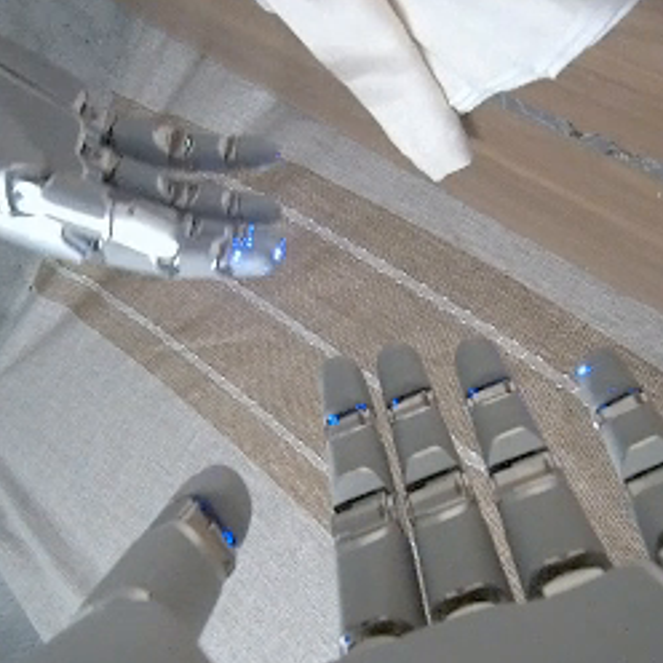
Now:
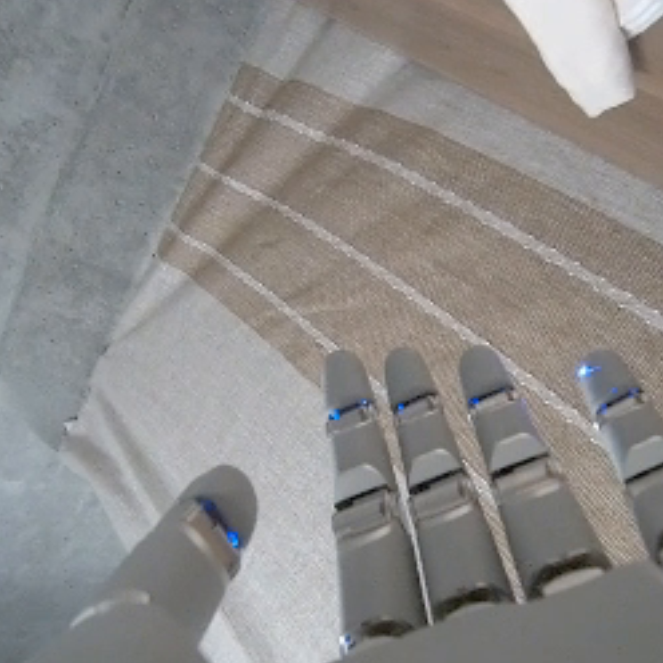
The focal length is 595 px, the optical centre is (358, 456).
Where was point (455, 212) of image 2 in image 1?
[332, 248]
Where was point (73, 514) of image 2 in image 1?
out of view
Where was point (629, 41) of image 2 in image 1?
[460, 116]
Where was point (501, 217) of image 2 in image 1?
[375, 254]
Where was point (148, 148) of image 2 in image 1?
hidden
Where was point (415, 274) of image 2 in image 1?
[299, 308]
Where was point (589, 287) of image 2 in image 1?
[457, 320]
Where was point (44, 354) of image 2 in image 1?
out of view
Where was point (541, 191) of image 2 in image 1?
[410, 230]
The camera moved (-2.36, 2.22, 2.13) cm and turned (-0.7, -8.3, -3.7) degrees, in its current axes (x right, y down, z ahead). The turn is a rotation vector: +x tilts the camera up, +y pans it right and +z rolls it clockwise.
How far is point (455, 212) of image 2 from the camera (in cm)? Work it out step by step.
Same point in image 1: (332, 248)
Lens distortion: small, but non-square pixels can throw off triangulation
Depth by eye ≈ 67.9 cm
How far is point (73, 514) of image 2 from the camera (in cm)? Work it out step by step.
Same point in image 1: out of view, so can't triangulate
Depth by eye ≈ 133.0 cm
